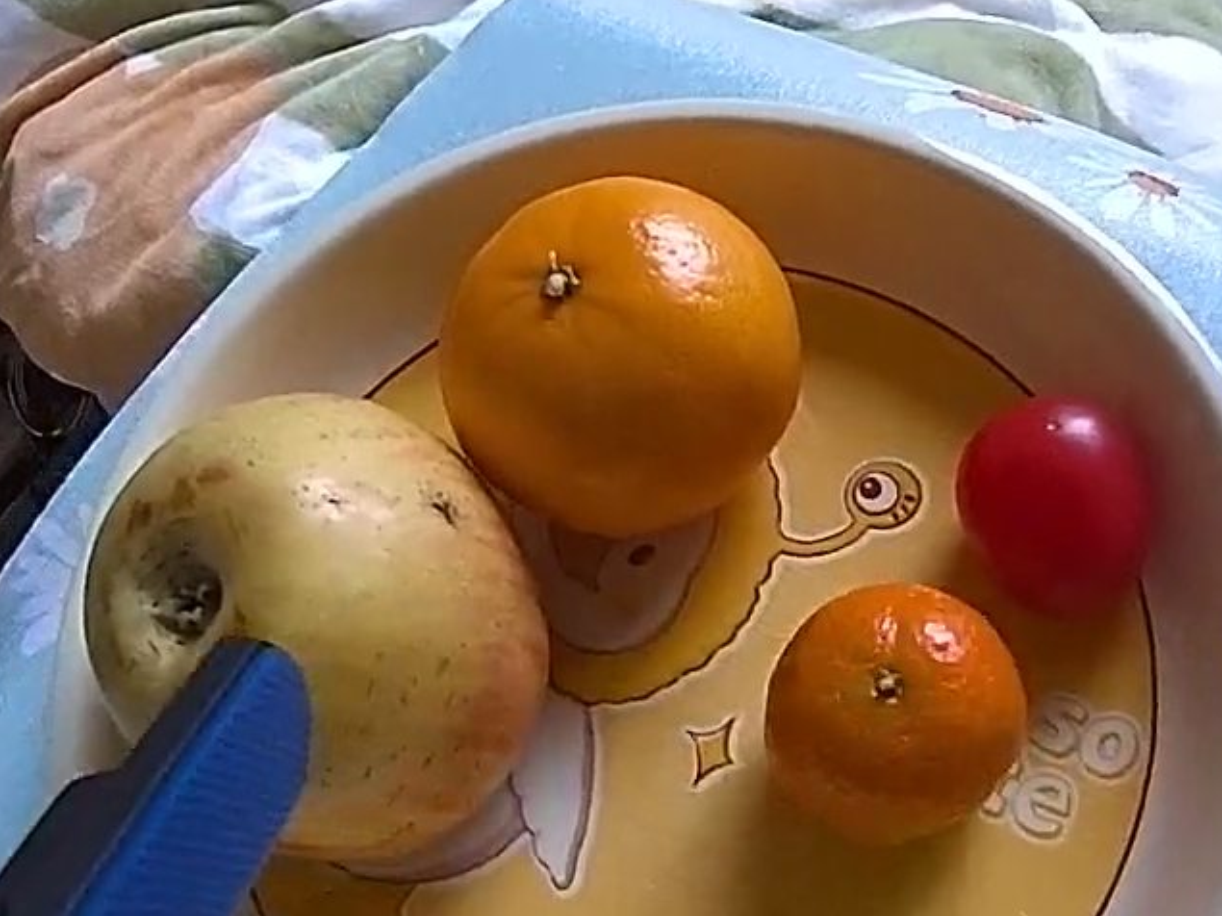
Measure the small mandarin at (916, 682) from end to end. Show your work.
Actual size ~ 3.7 cm
Edge pixels: (816, 821), (972, 606)
Size in pixels = sqrt((972 - 816)**2 + (821 - 606)**2) = 266 px
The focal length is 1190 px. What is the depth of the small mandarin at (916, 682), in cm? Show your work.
Depth = focal length * actual size / size in pixels = 1190 * 3.7 / 266 = 16.6 cm
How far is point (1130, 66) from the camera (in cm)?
45.6
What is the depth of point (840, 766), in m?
0.152
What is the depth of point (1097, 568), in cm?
17.2
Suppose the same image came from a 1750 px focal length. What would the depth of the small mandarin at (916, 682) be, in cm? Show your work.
Depth = focal length * actual size / size in pixels = 1750 * 3.7 / 266 = 24.3 cm
